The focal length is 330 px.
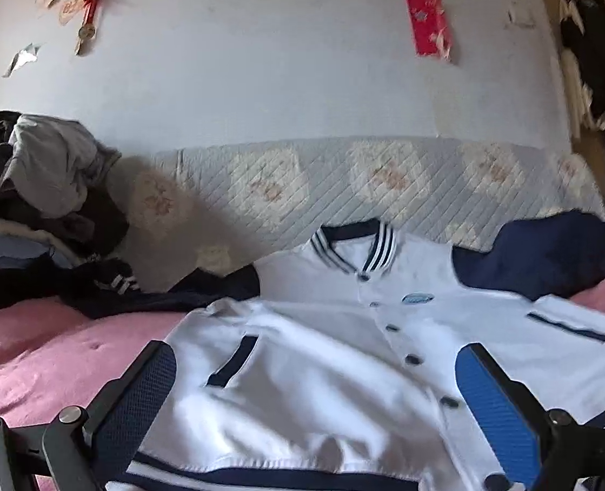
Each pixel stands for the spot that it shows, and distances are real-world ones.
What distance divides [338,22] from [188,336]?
0.926 meters

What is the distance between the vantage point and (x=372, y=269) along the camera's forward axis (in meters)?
0.709

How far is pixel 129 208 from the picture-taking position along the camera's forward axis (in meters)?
0.811

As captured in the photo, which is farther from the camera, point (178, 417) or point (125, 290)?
point (125, 290)

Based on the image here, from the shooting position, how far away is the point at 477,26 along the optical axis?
79.4 cm

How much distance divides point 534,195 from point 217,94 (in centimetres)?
92.8

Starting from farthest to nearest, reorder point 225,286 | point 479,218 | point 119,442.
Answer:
point 479,218, point 225,286, point 119,442

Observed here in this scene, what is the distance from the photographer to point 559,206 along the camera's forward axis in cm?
71.5

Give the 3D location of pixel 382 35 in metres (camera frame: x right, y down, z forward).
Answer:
(0.232, -0.622, 0.826)

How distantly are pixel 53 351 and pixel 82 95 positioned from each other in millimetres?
992

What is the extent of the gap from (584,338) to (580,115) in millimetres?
1052

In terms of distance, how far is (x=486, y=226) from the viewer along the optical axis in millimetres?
734

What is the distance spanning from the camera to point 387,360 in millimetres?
362

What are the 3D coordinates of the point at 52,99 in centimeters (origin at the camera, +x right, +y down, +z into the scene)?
(-94.4, -54.7, 89.8)

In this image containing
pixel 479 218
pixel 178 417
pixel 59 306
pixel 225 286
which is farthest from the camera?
pixel 479 218

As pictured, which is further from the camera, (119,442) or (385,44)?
(385,44)

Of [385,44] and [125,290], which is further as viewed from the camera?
[385,44]

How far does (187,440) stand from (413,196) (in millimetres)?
710

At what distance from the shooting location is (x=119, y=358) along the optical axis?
0.309m

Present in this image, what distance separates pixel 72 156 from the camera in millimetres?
604

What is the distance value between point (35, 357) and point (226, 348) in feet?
0.788

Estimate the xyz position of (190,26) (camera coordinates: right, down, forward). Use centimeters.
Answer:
(-36.3, -69.7, 85.0)

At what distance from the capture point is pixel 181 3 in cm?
84.1
